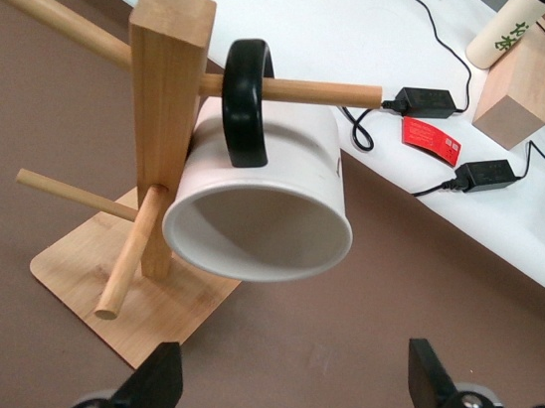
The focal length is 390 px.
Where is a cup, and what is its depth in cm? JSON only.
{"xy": [259, 204], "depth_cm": 23.5}
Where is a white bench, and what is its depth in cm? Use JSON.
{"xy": [328, 20], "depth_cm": 71.3}
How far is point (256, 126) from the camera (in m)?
0.156
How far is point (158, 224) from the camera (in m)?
0.275
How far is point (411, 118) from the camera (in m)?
0.669
